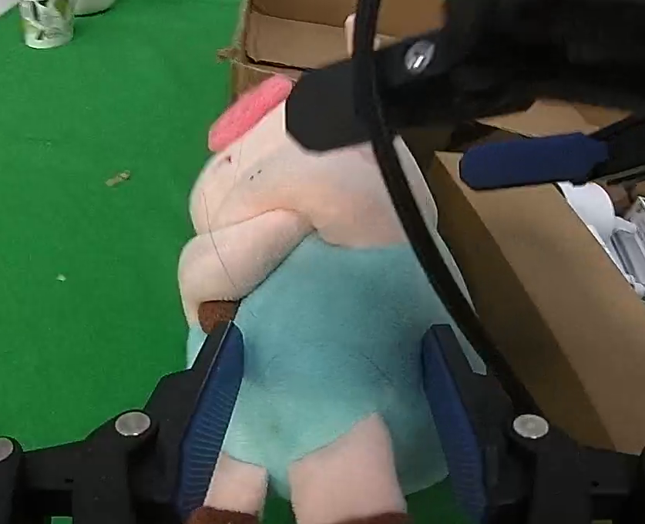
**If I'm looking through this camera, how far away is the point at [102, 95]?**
about 31.9 cm

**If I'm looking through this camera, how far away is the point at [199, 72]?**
about 37.4 cm

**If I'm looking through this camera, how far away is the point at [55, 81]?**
about 32.2 cm

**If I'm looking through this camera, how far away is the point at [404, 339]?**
about 12.4 cm

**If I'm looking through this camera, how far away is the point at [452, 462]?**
about 9.2 cm

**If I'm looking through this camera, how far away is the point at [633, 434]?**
about 13.4 cm

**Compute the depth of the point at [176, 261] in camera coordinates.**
about 22.5 cm

